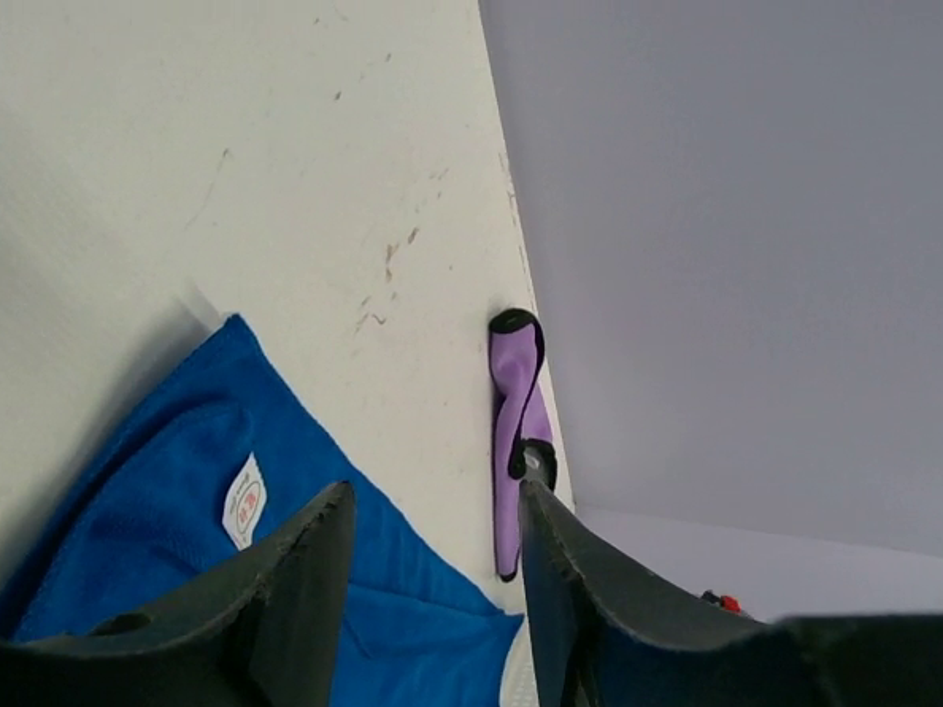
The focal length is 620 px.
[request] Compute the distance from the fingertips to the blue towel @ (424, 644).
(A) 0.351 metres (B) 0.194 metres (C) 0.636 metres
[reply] (A)
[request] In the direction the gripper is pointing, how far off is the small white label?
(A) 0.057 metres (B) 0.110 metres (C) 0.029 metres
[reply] (A)
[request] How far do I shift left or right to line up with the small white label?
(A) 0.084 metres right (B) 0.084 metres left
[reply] (B)
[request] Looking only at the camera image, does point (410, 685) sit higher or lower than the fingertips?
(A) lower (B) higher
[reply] (A)
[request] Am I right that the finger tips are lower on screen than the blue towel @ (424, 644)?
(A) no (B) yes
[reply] (A)
